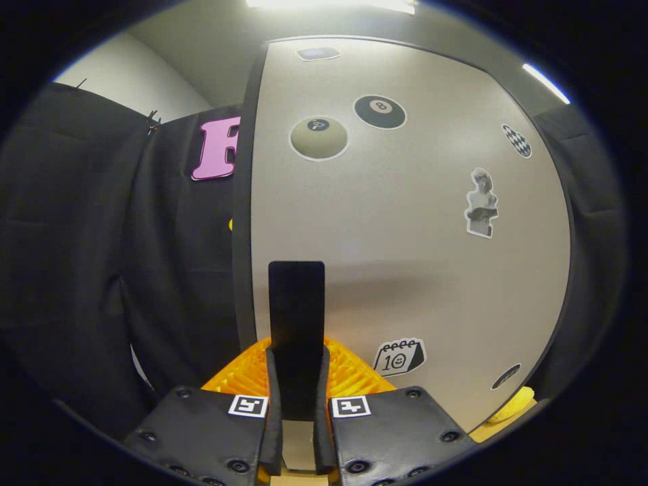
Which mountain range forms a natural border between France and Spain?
The Pyrenees
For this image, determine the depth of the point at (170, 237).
About 25.8 in
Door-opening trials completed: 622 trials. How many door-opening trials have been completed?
A total of 622 door-opening trials have been completed.
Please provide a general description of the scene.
A gripper with orange fingers is positioned in front of a large pale panel that has a dark vertical handle and several stickers. Dark fabric hangs in the background, with a pink letter attached to it on the left. Bright lights are visible near the ceiling.
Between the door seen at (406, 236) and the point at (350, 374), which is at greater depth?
The door seen at (406, 236)
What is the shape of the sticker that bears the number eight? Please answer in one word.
Round
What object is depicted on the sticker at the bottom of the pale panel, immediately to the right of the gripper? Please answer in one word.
Calendar
